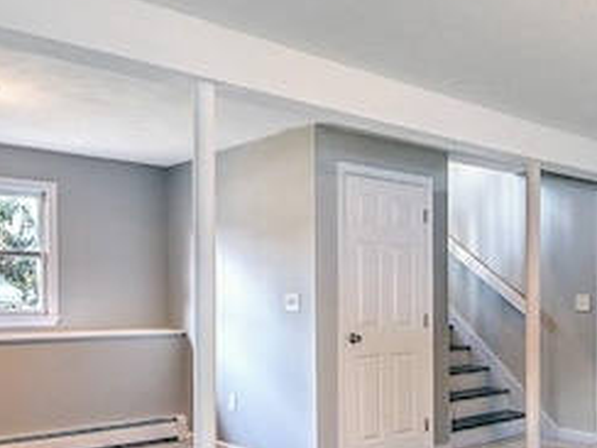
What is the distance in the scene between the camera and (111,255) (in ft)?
21.0

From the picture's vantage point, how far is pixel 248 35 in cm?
332

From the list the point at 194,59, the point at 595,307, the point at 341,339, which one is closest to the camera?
the point at 194,59

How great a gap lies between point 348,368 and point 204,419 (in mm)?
1823

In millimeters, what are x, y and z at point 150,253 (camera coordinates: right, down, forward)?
(-1320, 311, 6621)

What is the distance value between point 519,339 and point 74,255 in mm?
3995

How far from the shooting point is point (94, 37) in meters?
2.90

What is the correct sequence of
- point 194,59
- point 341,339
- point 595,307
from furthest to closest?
point 595,307
point 341,339
point 194,59

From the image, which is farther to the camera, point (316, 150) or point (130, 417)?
point (130, 417)

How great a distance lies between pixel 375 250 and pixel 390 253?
15cm

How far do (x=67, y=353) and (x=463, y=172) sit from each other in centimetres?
414

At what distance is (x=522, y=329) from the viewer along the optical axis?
6061mm

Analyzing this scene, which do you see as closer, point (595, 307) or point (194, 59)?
point (194, 59)

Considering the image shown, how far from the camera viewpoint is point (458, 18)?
302cm

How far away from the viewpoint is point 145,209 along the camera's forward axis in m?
6.64

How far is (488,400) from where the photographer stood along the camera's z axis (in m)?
5.88

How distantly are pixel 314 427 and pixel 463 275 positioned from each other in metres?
2.79

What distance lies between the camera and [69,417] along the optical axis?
5739 millimetres

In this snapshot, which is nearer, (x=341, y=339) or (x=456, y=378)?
(x=341, y=339)

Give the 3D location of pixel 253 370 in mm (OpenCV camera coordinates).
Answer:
(-314, 1115, 5152)

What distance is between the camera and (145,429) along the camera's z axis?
590 centimetres

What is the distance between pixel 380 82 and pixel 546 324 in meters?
3.25

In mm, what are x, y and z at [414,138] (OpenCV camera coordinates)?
(714, -491, 4160)
